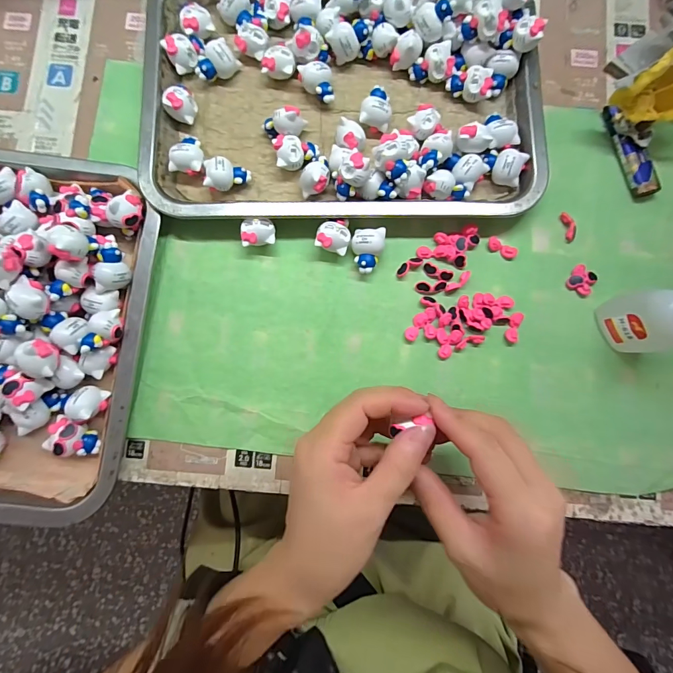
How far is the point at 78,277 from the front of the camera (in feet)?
0.839

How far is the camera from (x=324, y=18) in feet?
0.937

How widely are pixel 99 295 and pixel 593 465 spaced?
0.385 metres

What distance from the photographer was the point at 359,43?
29.1 centimetres

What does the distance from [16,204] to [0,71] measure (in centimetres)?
13.8

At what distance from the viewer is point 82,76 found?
30.3 cm

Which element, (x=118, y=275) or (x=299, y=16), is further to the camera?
(x=299, y=16)

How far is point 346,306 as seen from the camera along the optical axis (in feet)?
0.956

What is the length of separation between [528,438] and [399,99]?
0.949 feet

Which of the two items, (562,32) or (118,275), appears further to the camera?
(562,32)

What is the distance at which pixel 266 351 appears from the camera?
289 millimetres

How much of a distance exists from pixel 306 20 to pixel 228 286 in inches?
9.06

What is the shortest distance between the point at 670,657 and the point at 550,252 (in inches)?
53.59

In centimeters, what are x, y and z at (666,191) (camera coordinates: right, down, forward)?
(26.9, -11.9, 30.2)

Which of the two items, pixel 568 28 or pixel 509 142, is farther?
pixel 568 28

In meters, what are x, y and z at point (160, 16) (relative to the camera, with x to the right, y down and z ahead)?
(-0.141, -0.256, 0.287)

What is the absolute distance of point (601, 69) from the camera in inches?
12.24

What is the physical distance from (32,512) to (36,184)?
22.9 cm

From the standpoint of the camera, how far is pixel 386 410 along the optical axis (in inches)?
7.87

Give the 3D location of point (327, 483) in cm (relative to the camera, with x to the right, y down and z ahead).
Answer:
(-0.5, 7.3, 18.9)

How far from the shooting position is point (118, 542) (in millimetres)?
1017
